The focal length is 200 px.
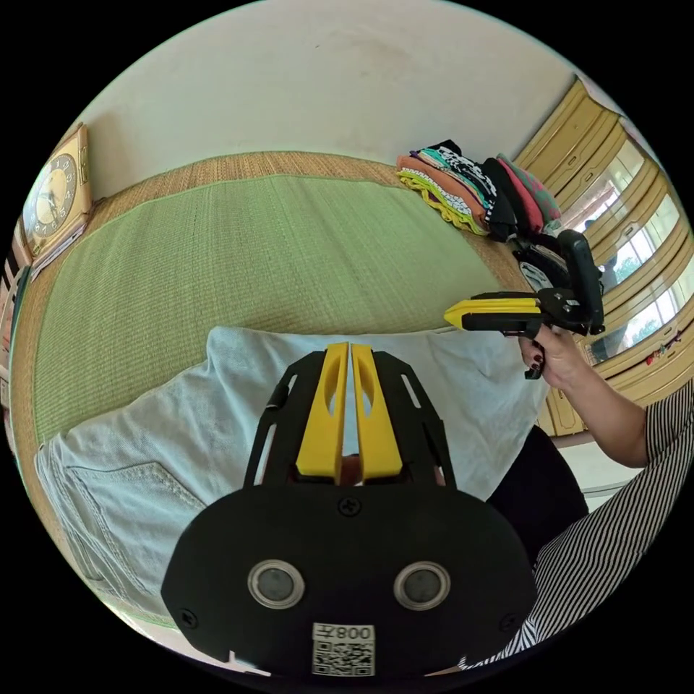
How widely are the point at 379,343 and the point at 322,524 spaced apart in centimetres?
27.1

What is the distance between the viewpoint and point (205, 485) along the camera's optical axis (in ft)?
0.537

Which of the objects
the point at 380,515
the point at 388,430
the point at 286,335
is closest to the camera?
the point at 380,515

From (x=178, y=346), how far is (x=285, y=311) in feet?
0.575

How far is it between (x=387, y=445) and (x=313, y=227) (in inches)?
17.77

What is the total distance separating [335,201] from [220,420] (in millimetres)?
551

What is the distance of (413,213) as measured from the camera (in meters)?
0.548

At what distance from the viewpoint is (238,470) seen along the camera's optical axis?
0.185m

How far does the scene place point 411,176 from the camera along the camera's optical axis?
24.47 inches

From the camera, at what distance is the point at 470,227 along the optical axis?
631mm

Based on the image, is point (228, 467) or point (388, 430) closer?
point (388, 430)

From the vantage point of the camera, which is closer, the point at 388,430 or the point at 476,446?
the point at 388,430

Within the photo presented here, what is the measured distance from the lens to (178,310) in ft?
0.823

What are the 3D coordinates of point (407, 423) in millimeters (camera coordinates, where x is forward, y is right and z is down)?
(75, 23, 28)

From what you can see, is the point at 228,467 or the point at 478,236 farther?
the point at 478,236

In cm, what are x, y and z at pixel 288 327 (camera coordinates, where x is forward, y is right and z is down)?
(29.8, -9.1, -3.8)

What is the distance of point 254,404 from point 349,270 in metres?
0.288

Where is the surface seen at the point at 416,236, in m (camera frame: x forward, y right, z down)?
(0.491, 0.186, -0.322)

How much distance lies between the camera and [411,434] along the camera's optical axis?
0.071 meters

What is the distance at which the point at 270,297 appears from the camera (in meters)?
0.306

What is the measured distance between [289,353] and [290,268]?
0.566ft

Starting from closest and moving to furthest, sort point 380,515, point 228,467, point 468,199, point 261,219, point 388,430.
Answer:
point 380,515 < point 388,430 < point 228,467 < point 261,219 < point 468,199

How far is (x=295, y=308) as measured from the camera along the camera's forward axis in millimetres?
311
